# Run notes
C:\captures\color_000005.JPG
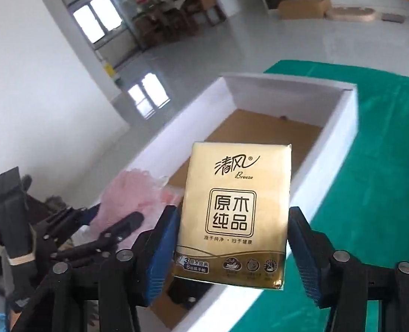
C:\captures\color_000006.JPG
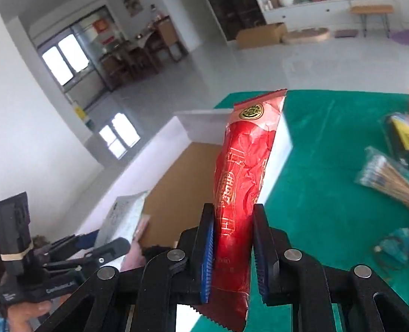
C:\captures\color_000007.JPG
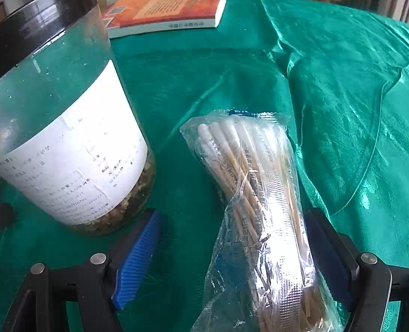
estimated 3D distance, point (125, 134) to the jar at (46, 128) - 41mm
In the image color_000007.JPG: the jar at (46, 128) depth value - 65mm
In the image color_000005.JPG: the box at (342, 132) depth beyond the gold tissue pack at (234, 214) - 181mm
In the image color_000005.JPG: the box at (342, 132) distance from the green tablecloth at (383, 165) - 93mm
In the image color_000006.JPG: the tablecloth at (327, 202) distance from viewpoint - 337mm
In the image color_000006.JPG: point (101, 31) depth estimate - 4523mm
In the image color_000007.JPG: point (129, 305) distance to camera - 101mm
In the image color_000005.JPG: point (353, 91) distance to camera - 279mm
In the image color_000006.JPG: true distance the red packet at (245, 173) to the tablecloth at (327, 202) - 300mm
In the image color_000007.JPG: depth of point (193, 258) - 113mm
